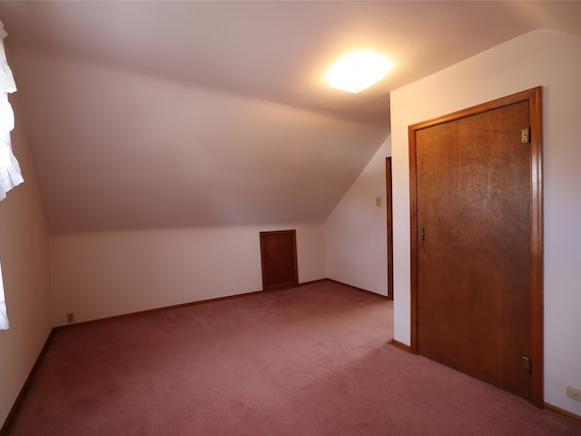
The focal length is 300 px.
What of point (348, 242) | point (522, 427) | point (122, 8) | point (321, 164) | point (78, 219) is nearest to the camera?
point (122, 8)

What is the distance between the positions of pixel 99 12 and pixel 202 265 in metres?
3.06

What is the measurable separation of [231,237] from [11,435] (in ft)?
9.43

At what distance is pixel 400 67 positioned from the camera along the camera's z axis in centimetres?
217

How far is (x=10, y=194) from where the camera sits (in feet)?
6.27

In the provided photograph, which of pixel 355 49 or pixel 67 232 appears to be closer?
pixel 355 49

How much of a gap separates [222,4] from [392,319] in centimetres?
321

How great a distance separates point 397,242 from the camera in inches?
104

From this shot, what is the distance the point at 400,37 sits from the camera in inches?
69.8

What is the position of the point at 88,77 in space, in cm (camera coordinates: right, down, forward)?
(-140, -98, 201)

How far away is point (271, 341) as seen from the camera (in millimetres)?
2803

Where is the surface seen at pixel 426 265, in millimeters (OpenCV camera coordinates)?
(1079, 384, 2425)

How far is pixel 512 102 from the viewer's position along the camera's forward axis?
1.92m

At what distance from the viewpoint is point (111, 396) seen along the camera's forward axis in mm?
1967

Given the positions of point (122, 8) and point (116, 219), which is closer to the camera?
point (122, 8)

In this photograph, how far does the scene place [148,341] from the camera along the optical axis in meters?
2.83

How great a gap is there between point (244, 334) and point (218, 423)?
127 cm

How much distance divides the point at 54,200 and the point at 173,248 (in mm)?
1362

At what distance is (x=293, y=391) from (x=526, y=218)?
6.05ft

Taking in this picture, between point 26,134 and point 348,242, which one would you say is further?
point 348,242

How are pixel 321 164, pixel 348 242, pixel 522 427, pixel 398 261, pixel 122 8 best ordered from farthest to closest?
pixel 348 242, pixel 321 164, pixel 398 261, pixel 522 427, pixel 122 8

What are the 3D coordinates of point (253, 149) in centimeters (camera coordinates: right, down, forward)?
(-40, -73, 318)

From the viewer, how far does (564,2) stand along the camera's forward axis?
1.36m
